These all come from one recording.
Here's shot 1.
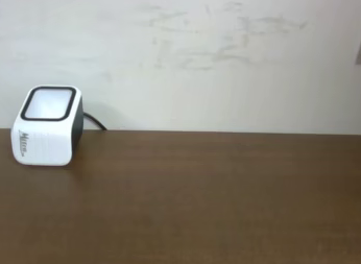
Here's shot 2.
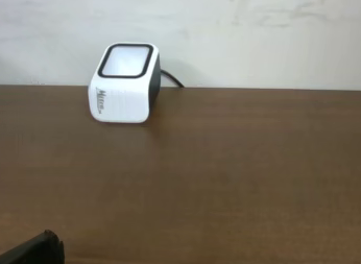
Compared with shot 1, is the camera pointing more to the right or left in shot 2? left
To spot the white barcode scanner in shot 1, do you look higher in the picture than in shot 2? no
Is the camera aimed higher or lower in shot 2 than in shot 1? lower
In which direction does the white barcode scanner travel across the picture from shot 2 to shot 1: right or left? left
